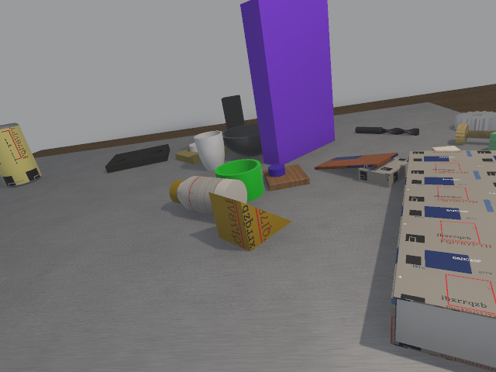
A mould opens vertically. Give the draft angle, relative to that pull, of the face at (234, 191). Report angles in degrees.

approximately 0 deg

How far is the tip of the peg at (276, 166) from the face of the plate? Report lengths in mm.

approximately 11 millimetres

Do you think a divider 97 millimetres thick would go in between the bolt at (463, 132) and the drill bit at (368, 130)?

nope

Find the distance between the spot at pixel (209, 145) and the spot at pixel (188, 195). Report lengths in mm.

approximately 162 millimetres

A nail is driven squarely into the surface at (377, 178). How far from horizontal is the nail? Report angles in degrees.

approximately 0 deg

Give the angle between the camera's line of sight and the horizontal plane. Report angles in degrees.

approximately 22 deg

